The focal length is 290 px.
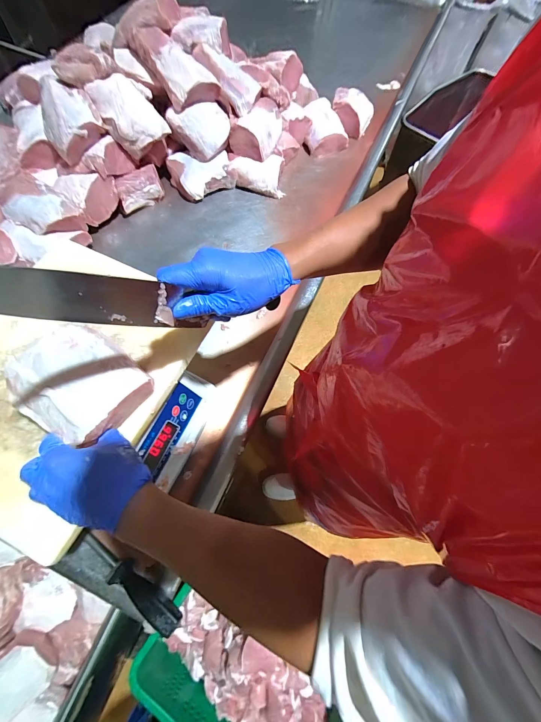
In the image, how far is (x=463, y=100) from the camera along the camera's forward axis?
4.799 feet

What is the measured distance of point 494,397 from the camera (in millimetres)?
138

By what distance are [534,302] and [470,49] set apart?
88.98 inches

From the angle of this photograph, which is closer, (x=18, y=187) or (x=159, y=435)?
(x=159, y=435)

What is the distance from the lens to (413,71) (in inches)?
42.22

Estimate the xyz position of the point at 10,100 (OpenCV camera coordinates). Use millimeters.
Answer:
(-792, -792, 889)

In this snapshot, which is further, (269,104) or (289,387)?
(289,387)

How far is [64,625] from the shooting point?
1.953 feet

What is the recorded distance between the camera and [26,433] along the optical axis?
0.378m

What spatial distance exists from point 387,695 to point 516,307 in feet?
0.797

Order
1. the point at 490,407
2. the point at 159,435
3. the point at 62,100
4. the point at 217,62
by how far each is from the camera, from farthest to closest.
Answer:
the point at 217,62 → the point at 62,100 → the point at 159,435 → the point at 490,407

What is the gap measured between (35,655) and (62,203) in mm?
891

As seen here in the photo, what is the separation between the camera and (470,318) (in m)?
0.157

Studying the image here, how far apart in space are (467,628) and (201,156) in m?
0.946

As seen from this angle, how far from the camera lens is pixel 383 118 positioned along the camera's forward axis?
99.7 cm

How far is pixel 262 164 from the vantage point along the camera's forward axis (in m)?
0.781

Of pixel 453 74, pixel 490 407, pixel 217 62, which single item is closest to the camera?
pixel 490 407

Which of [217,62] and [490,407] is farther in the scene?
[217,62]

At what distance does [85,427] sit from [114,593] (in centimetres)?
30.3

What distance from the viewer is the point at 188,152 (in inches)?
30.73

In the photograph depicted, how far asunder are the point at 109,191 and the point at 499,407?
0.862 metres

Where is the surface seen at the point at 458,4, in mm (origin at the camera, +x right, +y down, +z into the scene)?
(890, -1684, 1381)

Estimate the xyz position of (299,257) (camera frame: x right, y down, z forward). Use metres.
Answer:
(0.032, -0.114, 0.322)
